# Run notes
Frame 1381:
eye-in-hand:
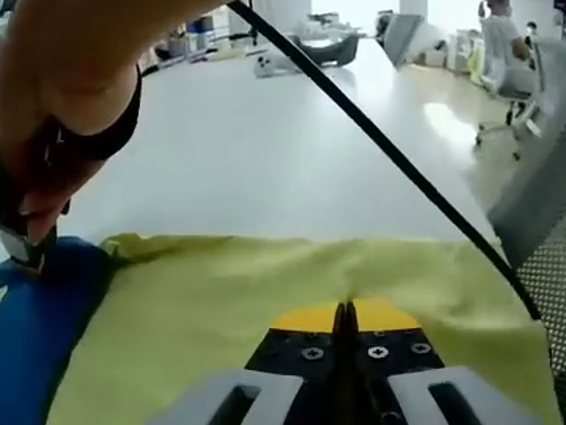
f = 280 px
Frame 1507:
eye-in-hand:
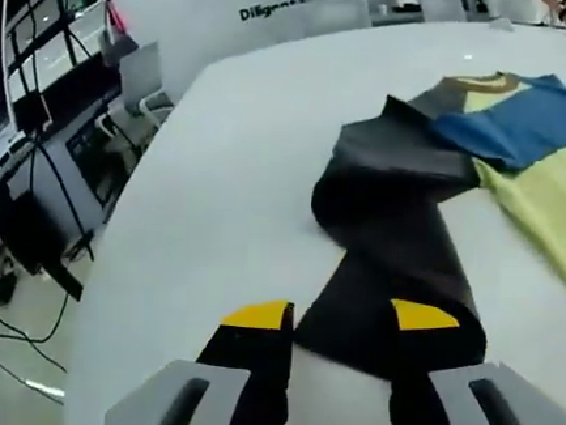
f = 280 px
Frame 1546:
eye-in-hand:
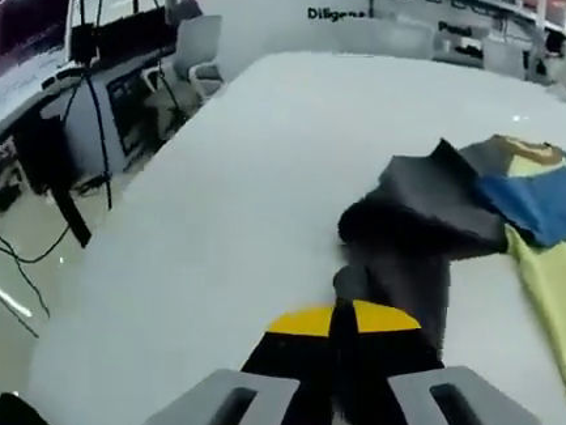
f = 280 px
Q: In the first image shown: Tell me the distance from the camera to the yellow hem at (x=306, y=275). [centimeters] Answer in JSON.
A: {"estimate_cm": 14.5}
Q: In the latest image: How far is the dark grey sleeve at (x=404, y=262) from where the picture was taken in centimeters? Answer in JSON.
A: {"estimate_cm": 15.2}
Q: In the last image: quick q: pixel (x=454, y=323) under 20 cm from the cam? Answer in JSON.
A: {"estimate": true}
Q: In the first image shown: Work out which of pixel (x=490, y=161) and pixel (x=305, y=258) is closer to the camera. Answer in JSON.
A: {"estimate": "pixel (x=305, y=258)"}
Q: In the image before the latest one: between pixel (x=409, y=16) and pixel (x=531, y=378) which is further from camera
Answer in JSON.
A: {"estimate": "pixel (x=409, y=16)"}
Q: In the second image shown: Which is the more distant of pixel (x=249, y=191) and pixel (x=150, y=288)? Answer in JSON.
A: {"estimate": "pixel (x=249, y=191)"}
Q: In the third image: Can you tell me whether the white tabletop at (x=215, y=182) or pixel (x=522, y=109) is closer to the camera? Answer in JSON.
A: {"estimate": "white tabletop at (x=215, y=182)"}
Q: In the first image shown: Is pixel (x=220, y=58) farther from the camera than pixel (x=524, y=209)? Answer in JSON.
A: {"estimate": true}
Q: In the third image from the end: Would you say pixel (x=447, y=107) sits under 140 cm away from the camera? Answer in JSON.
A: {"estimate": false}
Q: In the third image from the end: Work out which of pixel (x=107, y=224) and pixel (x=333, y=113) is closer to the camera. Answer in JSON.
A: {"estimate": "pixel (x=107, y=224)"}
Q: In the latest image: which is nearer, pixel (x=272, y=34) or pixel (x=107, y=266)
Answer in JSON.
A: {"estimate": "pixel (x=107, y=266)"}
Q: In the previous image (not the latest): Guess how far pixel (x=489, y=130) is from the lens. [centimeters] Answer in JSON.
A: {"estimate_cm": 18.8}
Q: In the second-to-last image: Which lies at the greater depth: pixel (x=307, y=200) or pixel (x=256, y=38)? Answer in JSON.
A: {"estimate": "pixel (x=256, y=38)"}
